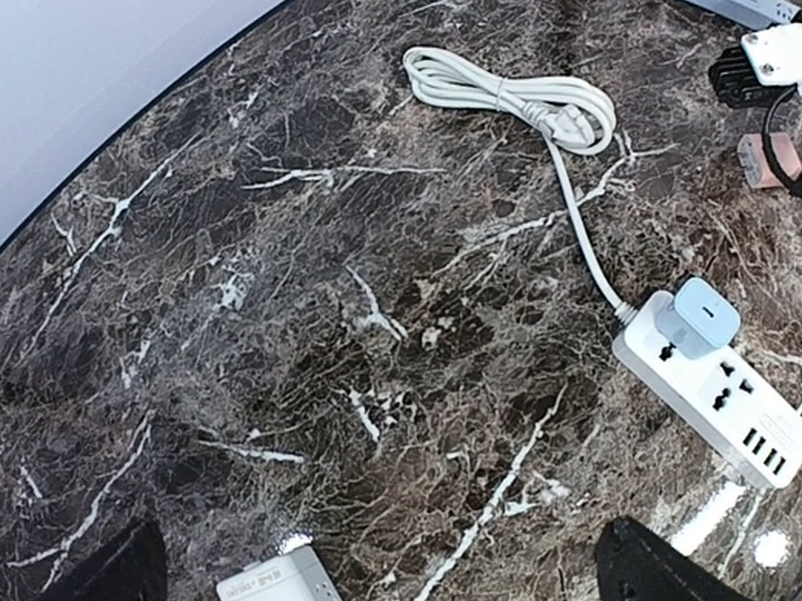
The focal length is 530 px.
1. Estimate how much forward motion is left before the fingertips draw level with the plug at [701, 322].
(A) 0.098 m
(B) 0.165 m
(B)
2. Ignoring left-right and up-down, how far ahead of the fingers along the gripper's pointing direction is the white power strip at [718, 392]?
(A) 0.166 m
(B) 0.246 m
(A)
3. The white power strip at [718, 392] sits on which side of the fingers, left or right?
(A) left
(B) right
(B)
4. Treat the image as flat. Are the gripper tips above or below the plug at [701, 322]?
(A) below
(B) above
(A)
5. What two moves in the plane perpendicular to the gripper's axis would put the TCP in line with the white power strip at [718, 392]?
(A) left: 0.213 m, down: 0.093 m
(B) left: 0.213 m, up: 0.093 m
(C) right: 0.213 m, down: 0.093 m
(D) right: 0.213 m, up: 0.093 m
(C)
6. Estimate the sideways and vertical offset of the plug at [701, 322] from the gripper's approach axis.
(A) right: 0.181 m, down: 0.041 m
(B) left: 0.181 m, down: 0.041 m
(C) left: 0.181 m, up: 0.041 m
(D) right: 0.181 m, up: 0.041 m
(A)
